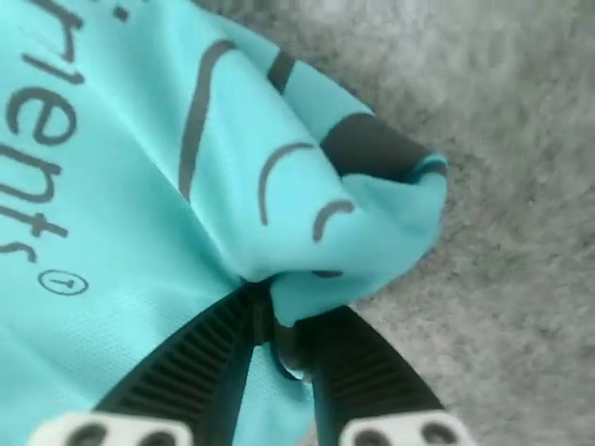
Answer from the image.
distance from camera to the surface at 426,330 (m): 0.13
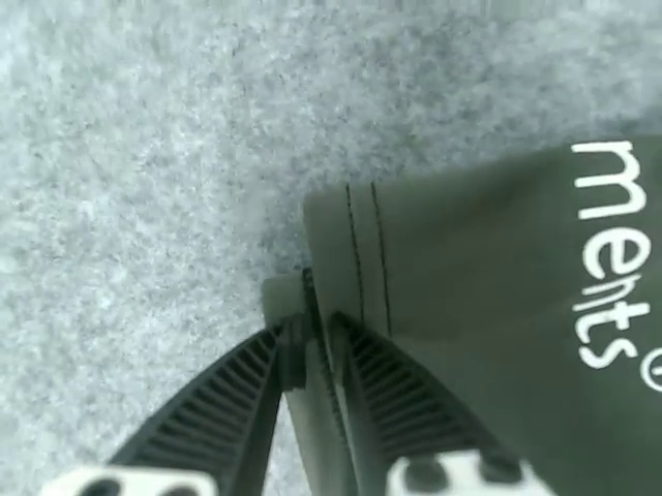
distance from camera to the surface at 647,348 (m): 0.11
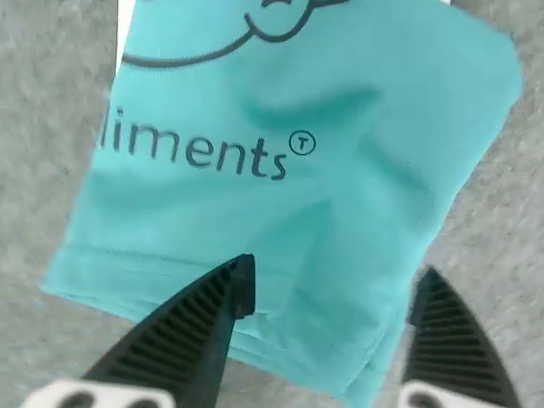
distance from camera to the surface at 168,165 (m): 0.17
